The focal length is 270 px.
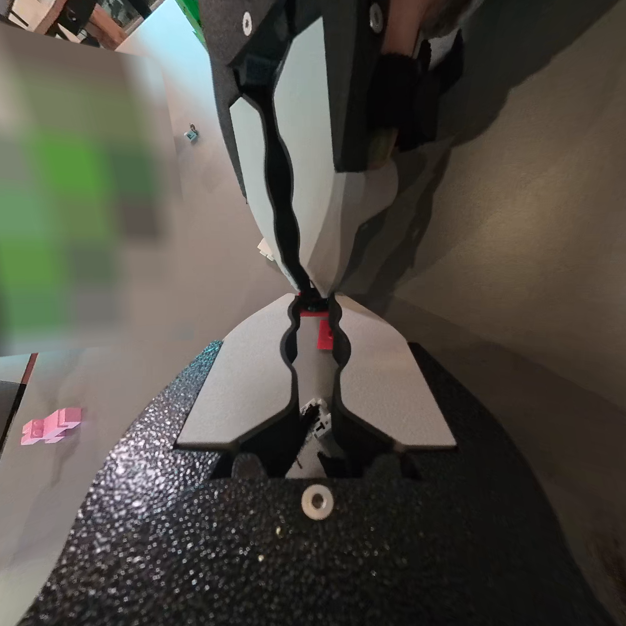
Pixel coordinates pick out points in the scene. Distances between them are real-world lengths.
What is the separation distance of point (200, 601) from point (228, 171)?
10.59 inches

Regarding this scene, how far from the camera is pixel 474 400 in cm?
7.3

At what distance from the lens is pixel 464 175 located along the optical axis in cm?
13.7

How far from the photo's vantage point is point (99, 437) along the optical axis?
217 millimetres

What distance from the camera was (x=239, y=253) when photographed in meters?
0.202

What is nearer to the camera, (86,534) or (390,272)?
(86,534)

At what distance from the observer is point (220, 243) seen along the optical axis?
0.216 metres

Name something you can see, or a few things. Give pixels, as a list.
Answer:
- red plate (325, 336)

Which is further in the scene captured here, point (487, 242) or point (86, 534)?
point (487, 242)

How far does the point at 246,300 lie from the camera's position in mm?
184

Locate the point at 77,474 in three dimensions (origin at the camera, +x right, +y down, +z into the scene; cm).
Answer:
(-19.0, 13.0, 21.7)

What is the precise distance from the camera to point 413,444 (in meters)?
0.063

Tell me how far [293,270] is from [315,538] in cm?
10.7

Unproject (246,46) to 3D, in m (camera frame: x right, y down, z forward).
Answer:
(-0.025, -0.099, 0.101)

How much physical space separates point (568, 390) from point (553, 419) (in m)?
0.012

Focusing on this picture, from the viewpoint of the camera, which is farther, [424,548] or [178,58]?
[178,58]

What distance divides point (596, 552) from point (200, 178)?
0.334 m

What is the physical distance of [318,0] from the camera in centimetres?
7.6
